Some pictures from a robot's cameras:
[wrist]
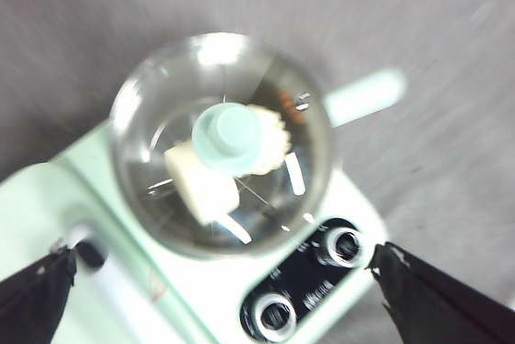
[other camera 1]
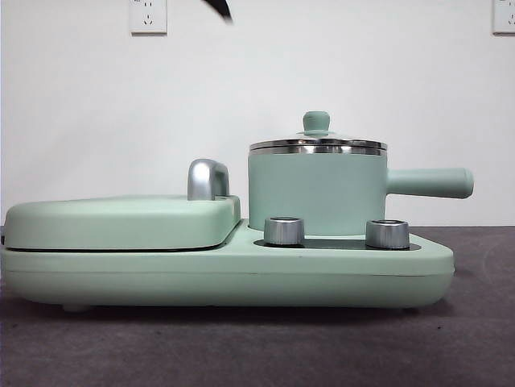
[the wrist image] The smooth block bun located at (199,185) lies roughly 168 millimetres from the fingertips.
